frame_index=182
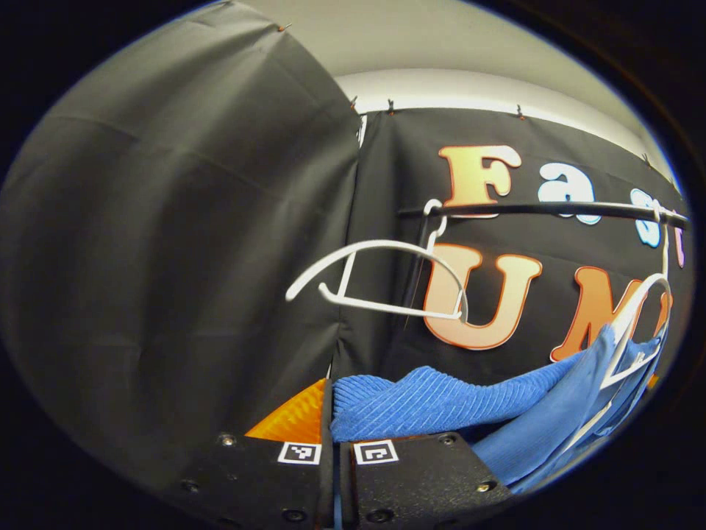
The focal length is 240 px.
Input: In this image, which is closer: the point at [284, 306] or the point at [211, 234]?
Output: I'd say the point at [211, 234].
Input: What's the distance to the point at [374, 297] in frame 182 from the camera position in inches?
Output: 29.1in or so.
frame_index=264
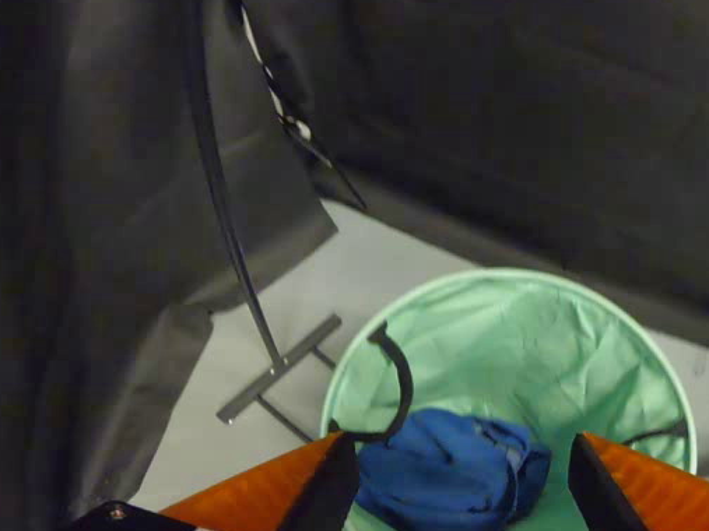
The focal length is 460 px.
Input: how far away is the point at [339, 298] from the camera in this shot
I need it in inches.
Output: 21.4in or so.
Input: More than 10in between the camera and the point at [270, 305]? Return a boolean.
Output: True
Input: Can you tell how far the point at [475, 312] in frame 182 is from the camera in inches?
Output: About 21.2in from the camera.
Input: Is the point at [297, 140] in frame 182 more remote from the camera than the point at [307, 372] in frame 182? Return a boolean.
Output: False
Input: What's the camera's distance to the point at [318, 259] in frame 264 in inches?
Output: Approximately 23.0in.
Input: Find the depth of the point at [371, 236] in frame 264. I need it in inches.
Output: Looks like 23.5in.
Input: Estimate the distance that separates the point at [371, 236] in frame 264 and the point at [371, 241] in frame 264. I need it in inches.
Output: Close to 0.3in.
